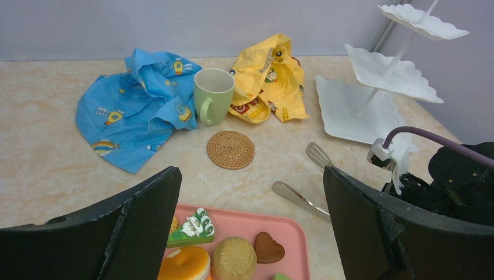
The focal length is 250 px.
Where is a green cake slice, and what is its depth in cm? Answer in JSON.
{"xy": [194, 233], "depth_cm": 36.1}
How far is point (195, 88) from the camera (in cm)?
49.5
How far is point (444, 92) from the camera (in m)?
0.785
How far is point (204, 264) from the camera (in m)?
0.322
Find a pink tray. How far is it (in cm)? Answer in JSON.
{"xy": [235, 224], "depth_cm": 41.8}
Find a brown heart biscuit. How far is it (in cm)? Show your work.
Location: (270, 250)
Opposite edges: (269, 234), (269, 262)
Size in pixels = 262 − 234 = 28 px
Physical size ≈ 4.1 cm
Depth = focal length × physical size / size in pixels = 250 × 4.1 / 28 = 36.6 cm
